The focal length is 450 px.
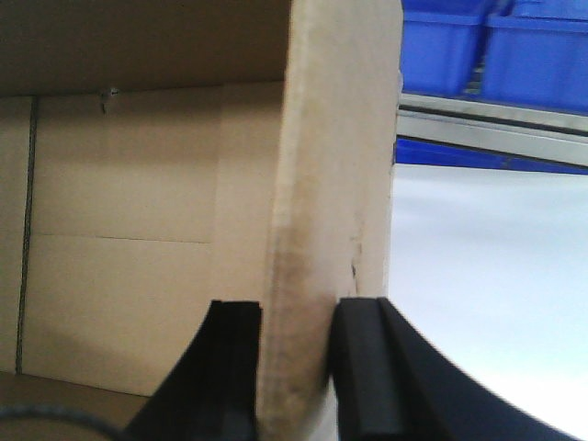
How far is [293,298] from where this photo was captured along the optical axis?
7.7cm

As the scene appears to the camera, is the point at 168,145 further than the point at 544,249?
No

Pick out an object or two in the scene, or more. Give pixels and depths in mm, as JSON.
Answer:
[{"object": "grey shelf rail", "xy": [496, 130], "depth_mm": 793}]

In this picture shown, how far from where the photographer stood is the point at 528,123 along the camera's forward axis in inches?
30.68

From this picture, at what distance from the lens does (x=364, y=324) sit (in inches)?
3.55

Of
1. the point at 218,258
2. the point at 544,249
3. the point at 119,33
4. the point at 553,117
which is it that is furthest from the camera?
the point at 553,117

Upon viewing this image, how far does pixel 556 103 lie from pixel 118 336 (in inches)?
30.43

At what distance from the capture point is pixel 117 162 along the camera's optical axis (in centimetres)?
39.9

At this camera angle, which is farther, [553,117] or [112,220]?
[553,117]

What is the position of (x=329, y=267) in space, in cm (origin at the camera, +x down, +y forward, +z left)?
(1.3, 9.4, -0.7)

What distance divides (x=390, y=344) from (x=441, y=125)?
0.788 meters

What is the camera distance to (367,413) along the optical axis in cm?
7.2

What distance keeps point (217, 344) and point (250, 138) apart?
0.279 metres

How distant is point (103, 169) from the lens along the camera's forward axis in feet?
1.322

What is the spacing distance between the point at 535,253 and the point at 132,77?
0.501 meters

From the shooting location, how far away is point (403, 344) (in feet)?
0.270

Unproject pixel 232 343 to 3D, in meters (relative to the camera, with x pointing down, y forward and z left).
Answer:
(0.029, 0.094, 0.013)

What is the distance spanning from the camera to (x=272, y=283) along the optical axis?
2.99 inches
